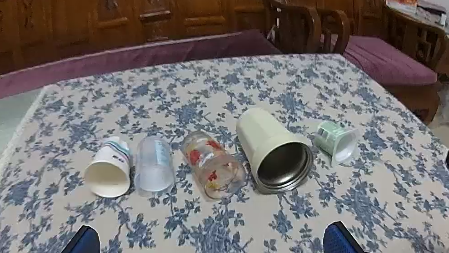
**Does the width of the small white cup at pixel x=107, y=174 fall short of 30 millimeters?
a) No b) Yes**
a

**Picture the camera frozen in place: which way must the small white cup move to reach the horizontal centre of the image?
a) right b) left**
a

